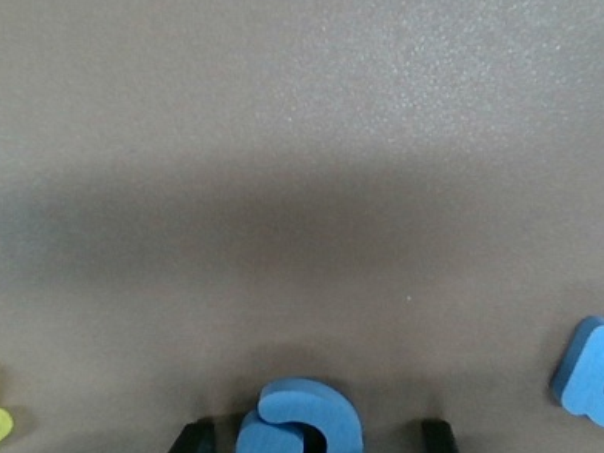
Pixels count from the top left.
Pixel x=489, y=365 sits 14.5 cm from the camera.
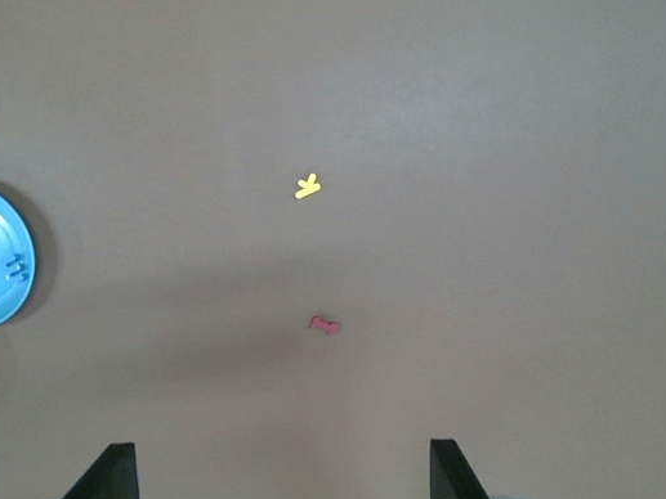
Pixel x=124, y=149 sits 62.3 cm from the camera.
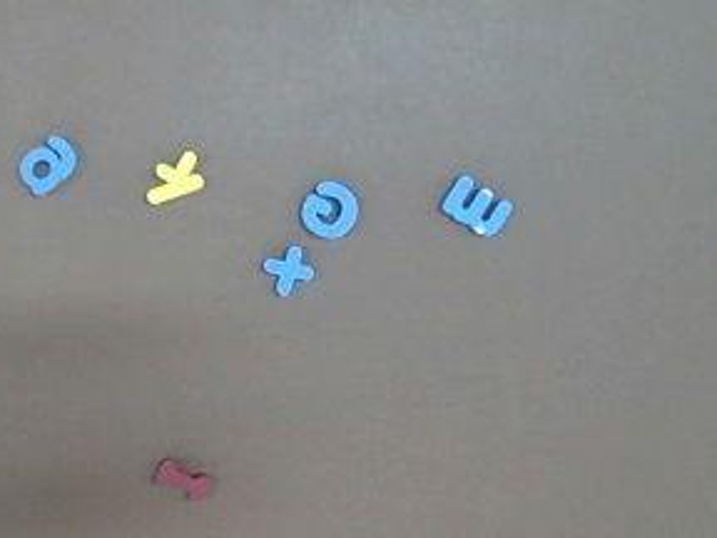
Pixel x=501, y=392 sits 60.8 cm from the camera.
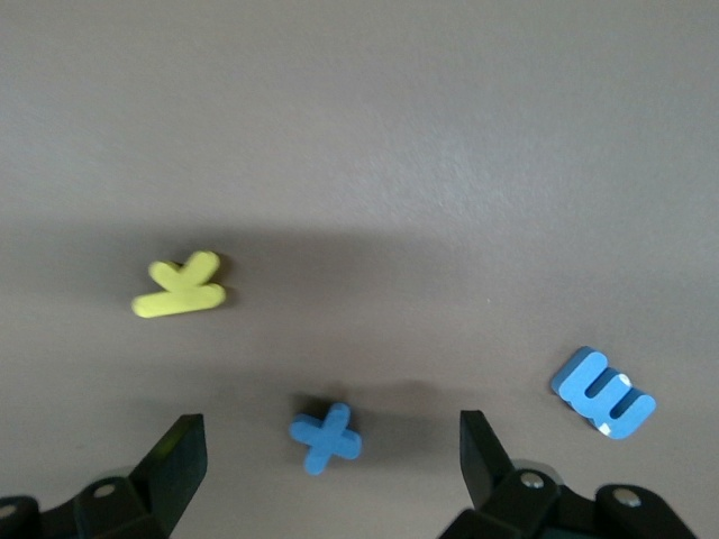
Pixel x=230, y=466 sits 18.1 cm from the camera.
